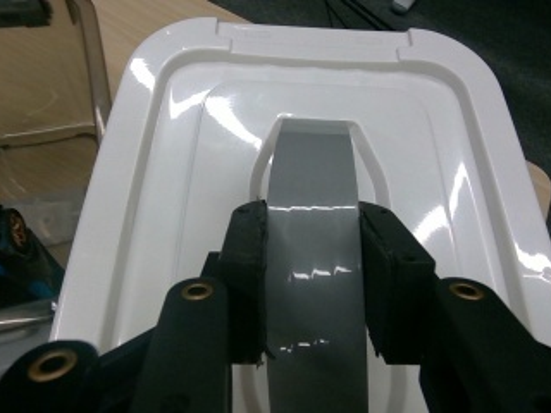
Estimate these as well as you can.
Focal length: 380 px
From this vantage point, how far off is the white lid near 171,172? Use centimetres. 14.4 cm
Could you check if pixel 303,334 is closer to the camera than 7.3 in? Yes
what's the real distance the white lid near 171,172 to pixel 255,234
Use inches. 2.9 in
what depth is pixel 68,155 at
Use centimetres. 34.4 cm
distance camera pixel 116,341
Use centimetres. 10.7 cm
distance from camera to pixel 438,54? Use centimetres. 17.3 cm
